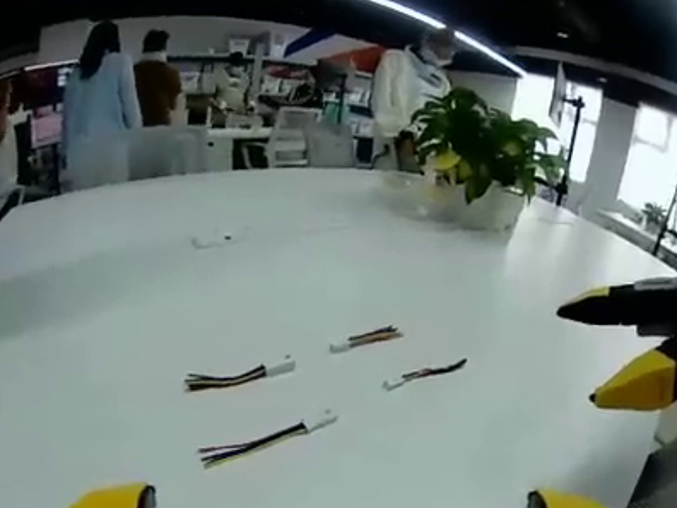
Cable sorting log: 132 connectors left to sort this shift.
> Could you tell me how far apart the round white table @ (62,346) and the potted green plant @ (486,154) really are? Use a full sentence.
Going straight from the round white table @ (62,346) to the potted green plant @ (486,154) covers 0.809 m.
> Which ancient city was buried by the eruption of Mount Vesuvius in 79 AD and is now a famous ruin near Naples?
Pompeii was buried by the eruption of Mount Vesuvius.
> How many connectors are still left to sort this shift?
There are 132 connectors left to sort this shift.
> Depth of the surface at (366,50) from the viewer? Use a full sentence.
The z-distance from the camera to the surface at (366,50) is 5.833 m.
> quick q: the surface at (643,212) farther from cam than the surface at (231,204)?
Yes
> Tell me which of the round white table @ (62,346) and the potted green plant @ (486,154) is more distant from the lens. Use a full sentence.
As for the round white table @ (62,346) and the potted green plant @ (486,154), the farther away is the potted green plant.
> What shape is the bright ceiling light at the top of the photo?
A long, thin strip
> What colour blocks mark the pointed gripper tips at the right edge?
Yellow and black sections
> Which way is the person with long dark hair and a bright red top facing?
Away from the camera, but the top is light blue
